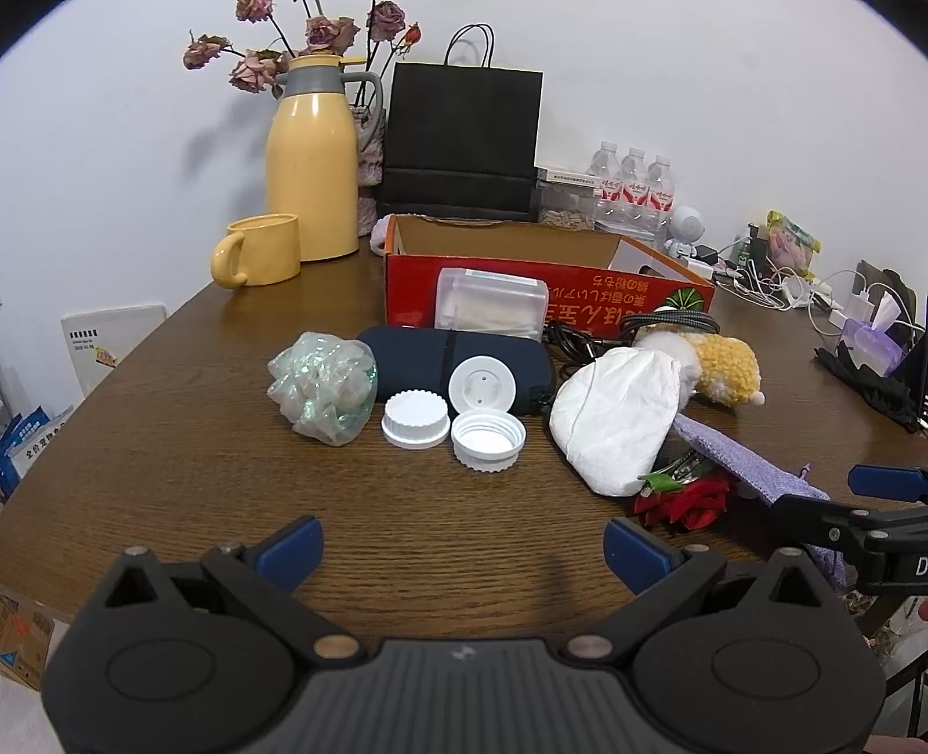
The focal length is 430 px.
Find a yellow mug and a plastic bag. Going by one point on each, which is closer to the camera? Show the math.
Yellow mug: pixel (259, 252), depth ≈ 44.0 cm
Plastic bag: pixel (323, 388), depth ≈ 22.1 cm
Compare the depths: 22.1 < 44.0
Answer: plastic bag
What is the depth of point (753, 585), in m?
0.068
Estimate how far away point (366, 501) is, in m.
0.210
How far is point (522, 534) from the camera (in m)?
0.201
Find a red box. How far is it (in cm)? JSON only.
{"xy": [587, 294], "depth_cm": 36.2}
